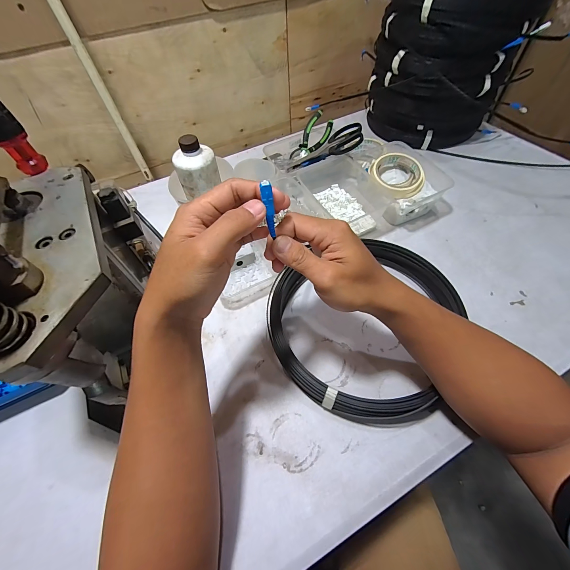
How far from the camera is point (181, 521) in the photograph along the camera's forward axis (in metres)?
0.213

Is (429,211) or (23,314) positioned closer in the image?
(23,314)

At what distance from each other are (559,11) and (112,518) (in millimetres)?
1648

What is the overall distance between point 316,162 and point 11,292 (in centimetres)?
53.4

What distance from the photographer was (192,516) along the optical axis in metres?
0.220

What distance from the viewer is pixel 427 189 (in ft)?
1.663

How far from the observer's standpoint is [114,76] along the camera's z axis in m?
0.567

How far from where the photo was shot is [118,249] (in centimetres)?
36.9

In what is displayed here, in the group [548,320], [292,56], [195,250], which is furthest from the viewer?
[292,56]

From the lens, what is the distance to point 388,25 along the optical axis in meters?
0.535

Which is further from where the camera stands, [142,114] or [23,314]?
[142,114]

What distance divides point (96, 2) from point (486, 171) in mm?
845

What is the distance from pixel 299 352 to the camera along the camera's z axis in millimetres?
396

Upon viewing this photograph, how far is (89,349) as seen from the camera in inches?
9.53

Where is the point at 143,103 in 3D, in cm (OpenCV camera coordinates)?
(-33.3, -42.7, 62.7)

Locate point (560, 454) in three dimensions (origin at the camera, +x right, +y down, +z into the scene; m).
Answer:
(0.255, 0.156, 0.246)

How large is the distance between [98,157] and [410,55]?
0.733m

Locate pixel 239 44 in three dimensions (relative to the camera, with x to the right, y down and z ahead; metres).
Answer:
(-0.109, -0.576, 0.637)

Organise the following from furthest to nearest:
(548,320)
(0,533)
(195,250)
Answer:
(548,320) → (0,533) → (195,250)

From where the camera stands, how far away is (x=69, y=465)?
334 mm

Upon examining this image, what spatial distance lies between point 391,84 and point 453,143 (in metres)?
0.207

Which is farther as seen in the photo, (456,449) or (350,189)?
(350,189)

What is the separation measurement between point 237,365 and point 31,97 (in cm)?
67.8
